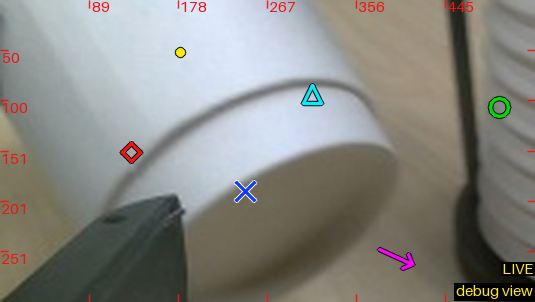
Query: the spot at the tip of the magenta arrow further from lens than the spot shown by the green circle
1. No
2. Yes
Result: 2.
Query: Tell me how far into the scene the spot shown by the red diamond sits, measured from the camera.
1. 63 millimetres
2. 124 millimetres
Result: 2.
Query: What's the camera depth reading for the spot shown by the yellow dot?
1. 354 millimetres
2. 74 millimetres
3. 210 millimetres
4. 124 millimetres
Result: 4.
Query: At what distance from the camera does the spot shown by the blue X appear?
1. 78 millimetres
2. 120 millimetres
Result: 2.
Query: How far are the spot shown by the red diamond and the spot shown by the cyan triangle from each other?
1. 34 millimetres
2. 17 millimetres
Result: 1.
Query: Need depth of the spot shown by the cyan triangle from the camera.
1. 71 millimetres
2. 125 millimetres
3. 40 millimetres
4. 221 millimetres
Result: 2.
